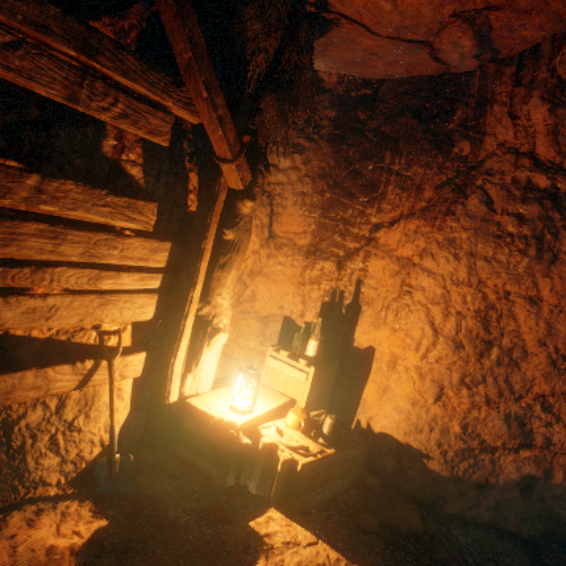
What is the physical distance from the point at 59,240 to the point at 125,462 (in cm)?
185

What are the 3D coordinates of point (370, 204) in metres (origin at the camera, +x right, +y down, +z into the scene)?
(1.12, -1.00, 5.26)

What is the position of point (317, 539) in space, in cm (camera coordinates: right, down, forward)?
(28, 202, 339)

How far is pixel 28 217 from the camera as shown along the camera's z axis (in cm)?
317

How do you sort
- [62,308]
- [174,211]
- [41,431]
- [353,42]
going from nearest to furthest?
[62,308], [41,431], [174,211], [353,42]

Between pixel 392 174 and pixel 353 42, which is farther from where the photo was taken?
pixel 392 174

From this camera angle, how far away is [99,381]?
354 centimetres

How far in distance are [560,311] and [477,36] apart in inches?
107

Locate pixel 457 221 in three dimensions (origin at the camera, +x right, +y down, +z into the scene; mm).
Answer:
(1890, -667, 4444)

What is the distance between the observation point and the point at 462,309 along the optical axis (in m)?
4.41

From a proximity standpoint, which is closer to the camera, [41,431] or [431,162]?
[41,431]

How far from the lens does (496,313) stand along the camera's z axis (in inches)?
169

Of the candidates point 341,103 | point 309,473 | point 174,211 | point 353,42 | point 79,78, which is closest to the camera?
point 79,78

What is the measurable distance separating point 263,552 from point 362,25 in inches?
182

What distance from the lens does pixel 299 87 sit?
4059 mm

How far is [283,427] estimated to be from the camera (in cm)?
409

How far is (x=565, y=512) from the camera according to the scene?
4163 mm

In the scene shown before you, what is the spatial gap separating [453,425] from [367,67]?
165 inches

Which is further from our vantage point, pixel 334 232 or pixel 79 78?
pixel 334 232

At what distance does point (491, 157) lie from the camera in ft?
14.1

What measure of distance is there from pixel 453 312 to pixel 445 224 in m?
0.96

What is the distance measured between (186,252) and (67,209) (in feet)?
3.91

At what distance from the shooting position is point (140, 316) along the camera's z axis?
3.73 m
